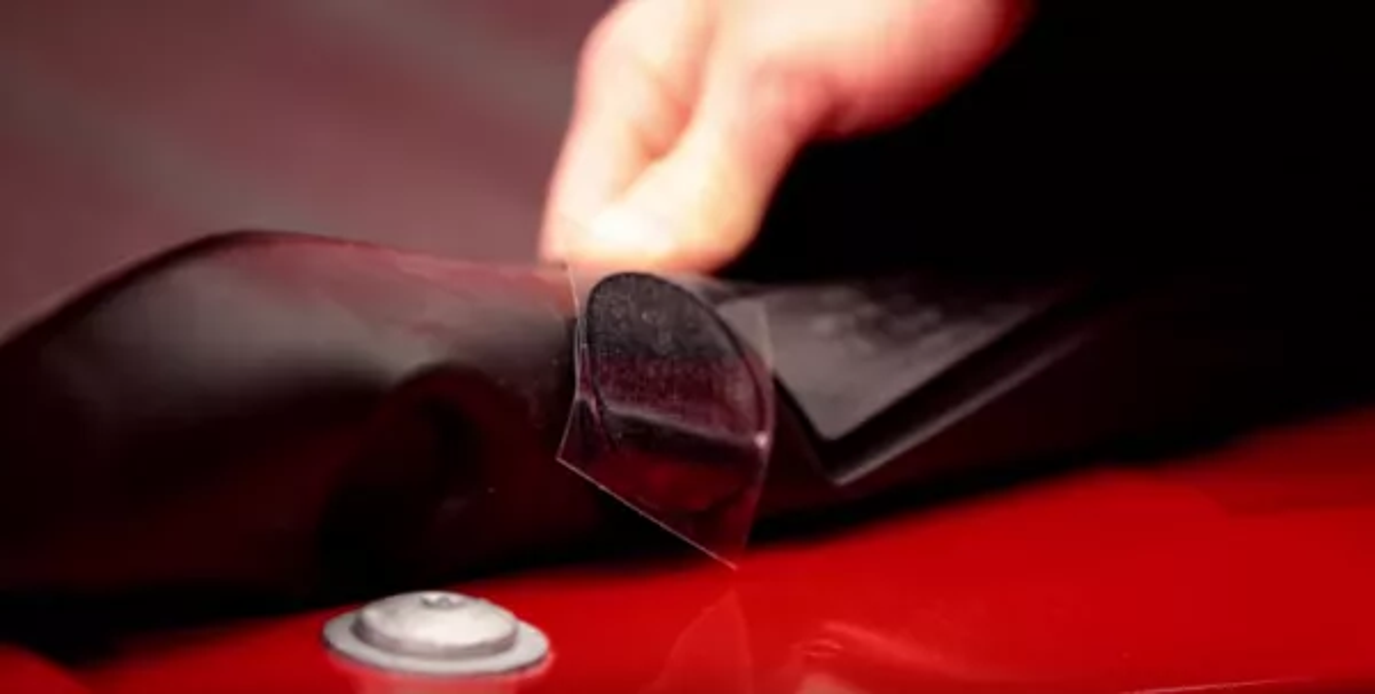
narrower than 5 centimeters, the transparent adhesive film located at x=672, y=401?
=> yes
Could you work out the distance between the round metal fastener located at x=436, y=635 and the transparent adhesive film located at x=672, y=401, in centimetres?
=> My estimate is 6.7 centimeters.
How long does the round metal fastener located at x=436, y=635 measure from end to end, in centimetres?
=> About 2.5 centimeters, I think.
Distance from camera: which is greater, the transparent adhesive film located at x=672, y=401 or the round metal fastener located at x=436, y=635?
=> The transparent adhesive film is farther.
